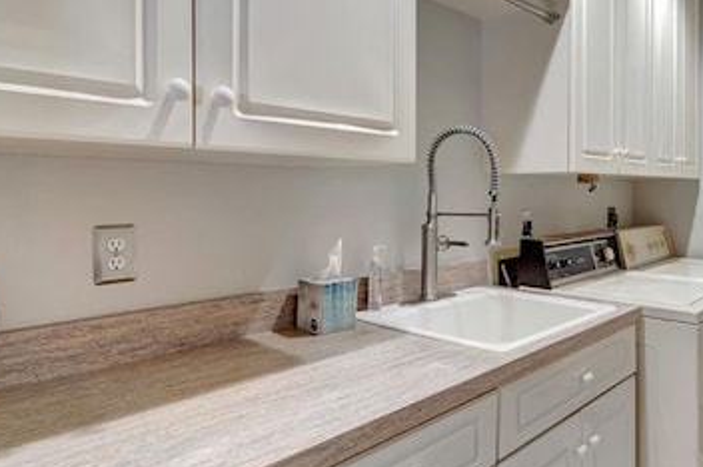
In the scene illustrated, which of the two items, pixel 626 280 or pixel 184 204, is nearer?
pixel 184 204

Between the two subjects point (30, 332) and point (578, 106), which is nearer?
point (30, 332)

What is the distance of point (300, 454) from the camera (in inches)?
31.3

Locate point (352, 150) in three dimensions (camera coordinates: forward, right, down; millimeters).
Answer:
(1140, 9, -176)

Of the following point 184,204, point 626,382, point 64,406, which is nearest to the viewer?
point 64,406

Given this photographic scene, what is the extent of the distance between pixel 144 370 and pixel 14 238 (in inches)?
13.1

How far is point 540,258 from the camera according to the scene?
185 centimetres

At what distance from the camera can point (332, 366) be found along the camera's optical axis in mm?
1144

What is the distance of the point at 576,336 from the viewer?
4.23 ft

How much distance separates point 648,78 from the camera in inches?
82.4

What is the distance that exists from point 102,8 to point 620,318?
4.67 feet

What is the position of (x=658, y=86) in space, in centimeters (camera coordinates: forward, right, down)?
(216, 137, -65)

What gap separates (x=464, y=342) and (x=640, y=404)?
81 cm

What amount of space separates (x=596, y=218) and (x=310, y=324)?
1.79 m

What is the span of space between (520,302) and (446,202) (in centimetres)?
42

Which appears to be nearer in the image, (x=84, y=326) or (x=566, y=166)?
(x=84, y=326)

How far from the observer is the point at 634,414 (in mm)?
1619

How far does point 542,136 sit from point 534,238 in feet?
1.45

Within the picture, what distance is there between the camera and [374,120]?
3.82 ft

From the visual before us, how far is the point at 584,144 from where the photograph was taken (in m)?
1.76

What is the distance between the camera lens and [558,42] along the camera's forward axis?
5.56 ft

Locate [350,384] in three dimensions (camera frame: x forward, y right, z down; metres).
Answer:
(1.04, 0.01, 0.27)

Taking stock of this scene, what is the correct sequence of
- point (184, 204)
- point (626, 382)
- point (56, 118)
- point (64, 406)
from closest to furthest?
point (56, 118), point (64, 406), point (184, 204), point (626, 382)
